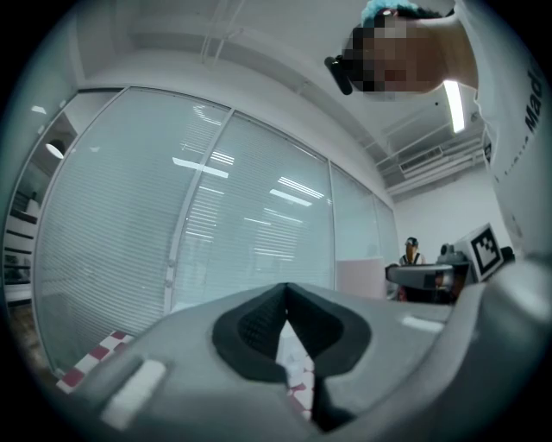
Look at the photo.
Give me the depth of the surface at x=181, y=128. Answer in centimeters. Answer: Somewhere near 68.7 cm.
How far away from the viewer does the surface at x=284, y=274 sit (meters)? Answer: The camera is 0.806 m from the surface at x=284, y=274.
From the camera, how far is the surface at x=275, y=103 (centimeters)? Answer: The surface at x=275, y=103 sits about 127.1 cm away.
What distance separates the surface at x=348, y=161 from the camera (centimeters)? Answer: Roughly 170.5 cm from the viewpoint.
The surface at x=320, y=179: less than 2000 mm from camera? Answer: yep
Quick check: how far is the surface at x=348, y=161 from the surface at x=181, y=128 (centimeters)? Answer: Estimated: 201.7 cm.
